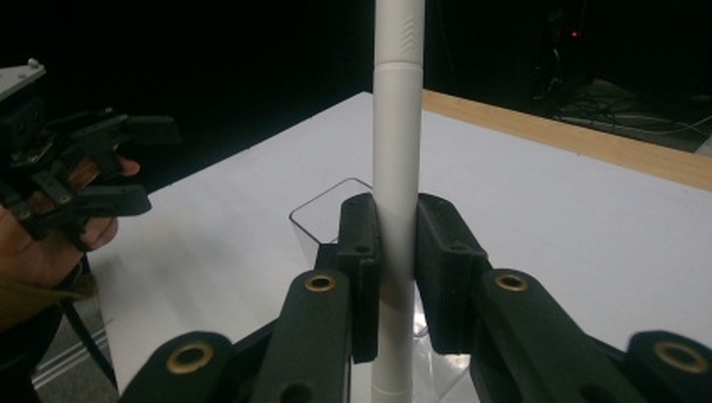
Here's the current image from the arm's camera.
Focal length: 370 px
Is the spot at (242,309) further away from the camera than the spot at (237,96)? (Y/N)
N.

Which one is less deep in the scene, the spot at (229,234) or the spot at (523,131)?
The spot at (229,234).

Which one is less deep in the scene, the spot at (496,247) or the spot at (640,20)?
The spot at (496,247).

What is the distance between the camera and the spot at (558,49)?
~1.874 m.

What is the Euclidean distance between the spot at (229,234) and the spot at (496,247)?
~0.293 m.

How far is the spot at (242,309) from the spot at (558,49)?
~2.117 m.

